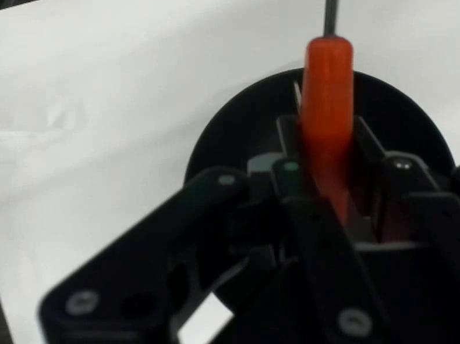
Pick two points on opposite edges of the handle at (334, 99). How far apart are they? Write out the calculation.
Physical span ≈ 1.8 cm
Opposite edges: (301, 98), (353, 100)
Span in the image = √((353 - 301)² + (100 - 98)²) = 52 px
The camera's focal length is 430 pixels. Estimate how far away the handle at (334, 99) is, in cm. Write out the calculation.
Depth = focal length × physical span / span in the image = 430 × 1.8 / 52 = 14.9 cm
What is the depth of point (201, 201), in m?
0.108
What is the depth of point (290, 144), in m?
0.146
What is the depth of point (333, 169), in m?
0.152
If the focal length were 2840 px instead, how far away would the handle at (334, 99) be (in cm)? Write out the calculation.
Depth = focal length × physical span / span in the image = 2840 × 1.8 / 52 = 98.3 cm
